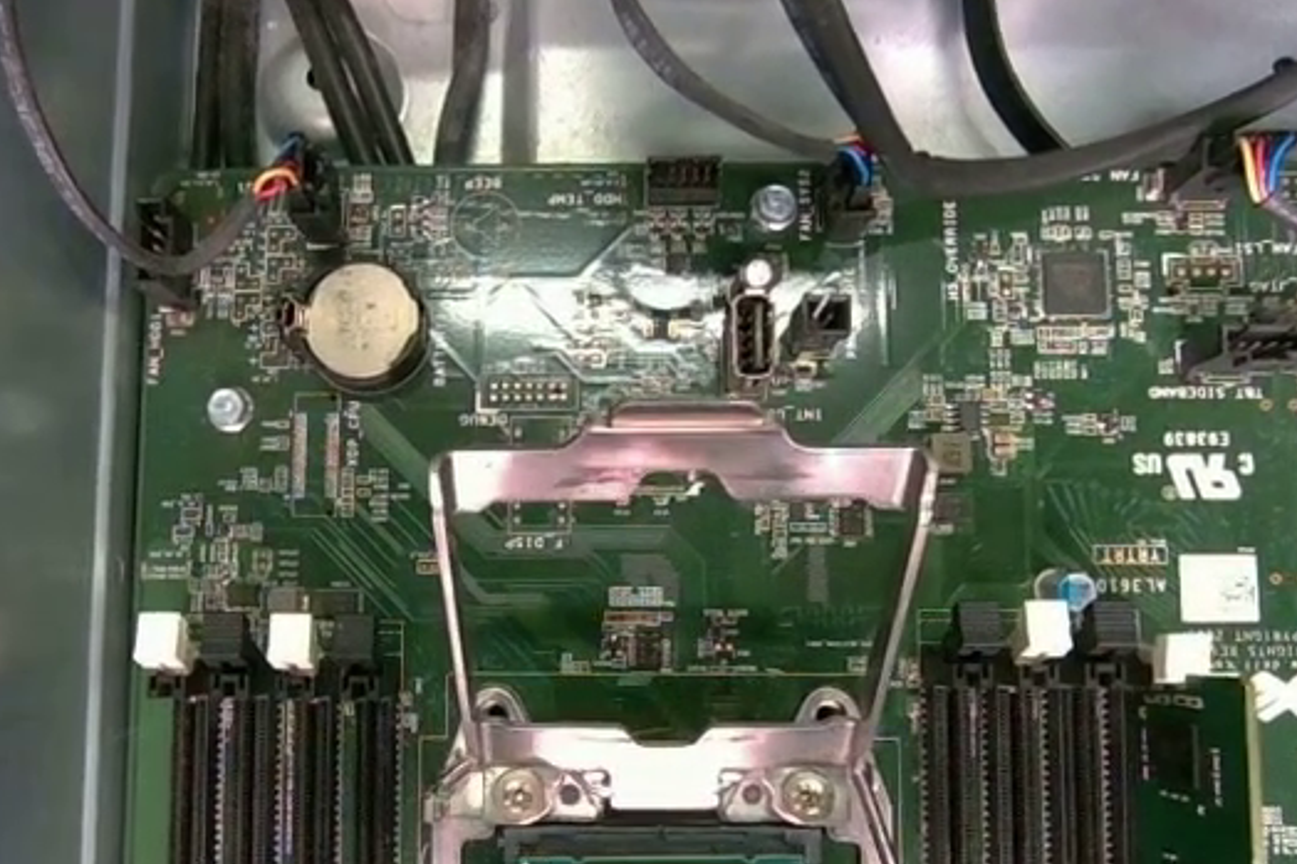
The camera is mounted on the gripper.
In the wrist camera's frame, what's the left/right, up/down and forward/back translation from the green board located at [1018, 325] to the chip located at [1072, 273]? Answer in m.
Right by 0.01 meters; up by 0.01 meters; back by 0.00 meters.
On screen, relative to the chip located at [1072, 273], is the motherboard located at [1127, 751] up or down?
Down.
